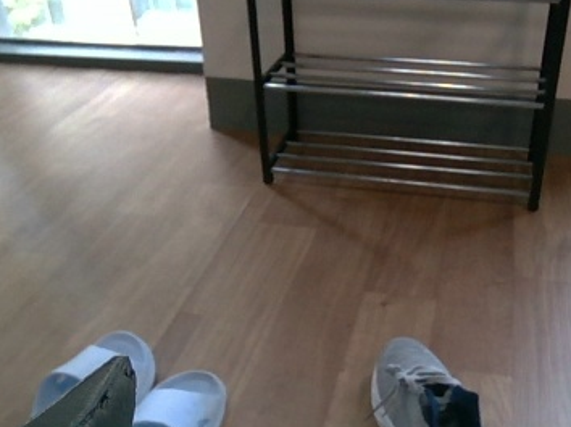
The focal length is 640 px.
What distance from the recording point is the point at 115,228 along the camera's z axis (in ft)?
3.598

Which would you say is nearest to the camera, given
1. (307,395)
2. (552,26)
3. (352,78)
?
(307,395)

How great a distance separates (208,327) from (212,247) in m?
0.191

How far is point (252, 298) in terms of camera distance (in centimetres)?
91.4

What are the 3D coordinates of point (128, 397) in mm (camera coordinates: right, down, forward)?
(-23, 28, 98)

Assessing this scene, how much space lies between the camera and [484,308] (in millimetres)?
860

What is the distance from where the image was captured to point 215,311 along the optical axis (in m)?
0.896

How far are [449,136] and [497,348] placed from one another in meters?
0.627

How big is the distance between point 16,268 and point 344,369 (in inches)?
21.38

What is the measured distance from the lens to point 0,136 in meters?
1.447

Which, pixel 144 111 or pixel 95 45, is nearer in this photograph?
pixel 144 111

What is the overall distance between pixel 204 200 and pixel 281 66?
13.53 inches

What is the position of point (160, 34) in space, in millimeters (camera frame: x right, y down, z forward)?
(-373, -540, 2002)

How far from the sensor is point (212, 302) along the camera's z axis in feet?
2.997

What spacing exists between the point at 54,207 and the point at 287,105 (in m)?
0.505

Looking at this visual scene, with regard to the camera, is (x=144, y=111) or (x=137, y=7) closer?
(x=144, y=111)

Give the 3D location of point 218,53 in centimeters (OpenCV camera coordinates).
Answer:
(-13.6, -33.1, 136.6)

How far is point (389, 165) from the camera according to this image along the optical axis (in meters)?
1.203

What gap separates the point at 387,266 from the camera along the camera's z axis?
3.132 ft

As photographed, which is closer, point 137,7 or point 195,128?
point 195,128

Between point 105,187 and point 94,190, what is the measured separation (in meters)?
0.021

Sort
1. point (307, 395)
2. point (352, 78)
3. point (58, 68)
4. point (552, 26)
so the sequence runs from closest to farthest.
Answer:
point (307, 395)
point (552, 26)
point (352, 78)
point (58, 68)

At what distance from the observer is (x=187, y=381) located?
0.747 meters
